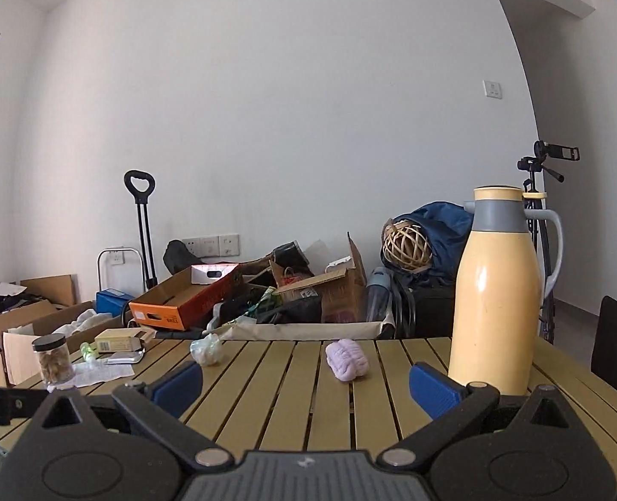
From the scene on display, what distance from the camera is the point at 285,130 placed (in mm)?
1239

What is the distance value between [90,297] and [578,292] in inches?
112.60

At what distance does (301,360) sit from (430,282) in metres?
0.605

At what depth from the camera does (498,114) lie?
3.809ft

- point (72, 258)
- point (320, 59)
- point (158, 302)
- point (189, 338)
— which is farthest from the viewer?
point (72, 258)

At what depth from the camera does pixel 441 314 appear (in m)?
0.853

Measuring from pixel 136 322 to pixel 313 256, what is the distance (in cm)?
64.9

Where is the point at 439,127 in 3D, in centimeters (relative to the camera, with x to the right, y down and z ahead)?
(54.0, -52.9, 118.7)

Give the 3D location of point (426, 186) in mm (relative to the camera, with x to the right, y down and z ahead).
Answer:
(472, -269, 1205)

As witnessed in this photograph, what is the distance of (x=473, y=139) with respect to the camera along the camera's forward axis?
1176mm

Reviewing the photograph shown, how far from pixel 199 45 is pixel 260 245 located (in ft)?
3.374

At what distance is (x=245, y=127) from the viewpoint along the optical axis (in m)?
1.250

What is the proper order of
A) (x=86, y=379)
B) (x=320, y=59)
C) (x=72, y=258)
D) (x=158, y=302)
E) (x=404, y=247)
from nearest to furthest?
(x=86, y=379), (x=158, y=302), (x=404, y=247), (x=320, y=59), (x=72, y=258)

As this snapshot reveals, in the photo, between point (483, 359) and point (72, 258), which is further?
point (72, 258)

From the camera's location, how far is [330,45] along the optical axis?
119.3cm

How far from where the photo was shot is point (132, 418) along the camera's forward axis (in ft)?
0.210

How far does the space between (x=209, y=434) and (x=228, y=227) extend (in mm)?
1016

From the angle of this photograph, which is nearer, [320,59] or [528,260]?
[528,260]

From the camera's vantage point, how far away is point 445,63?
1.166 metres

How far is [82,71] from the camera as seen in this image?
4.156 feet

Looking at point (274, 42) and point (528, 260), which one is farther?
point (274, 42)

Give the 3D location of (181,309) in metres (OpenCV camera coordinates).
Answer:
(-0.336, 0.149, 0.782)

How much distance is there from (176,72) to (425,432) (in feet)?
5.317
